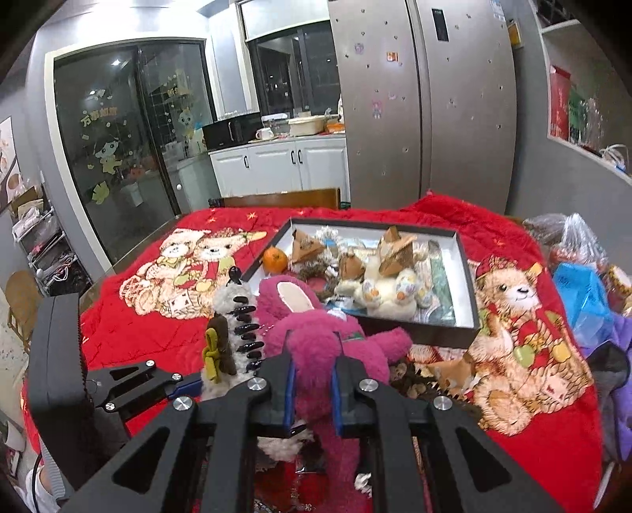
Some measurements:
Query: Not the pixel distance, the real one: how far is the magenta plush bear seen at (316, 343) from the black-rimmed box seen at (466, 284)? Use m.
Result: 0.273 metres
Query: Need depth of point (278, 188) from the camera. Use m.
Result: 1.922 metres
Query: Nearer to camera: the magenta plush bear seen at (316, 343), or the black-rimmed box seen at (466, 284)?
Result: The magenta plush bear
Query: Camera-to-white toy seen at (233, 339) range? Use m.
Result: 0.126 metres
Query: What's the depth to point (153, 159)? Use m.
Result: 1.516 metres
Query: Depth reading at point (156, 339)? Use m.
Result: 0.310 metres
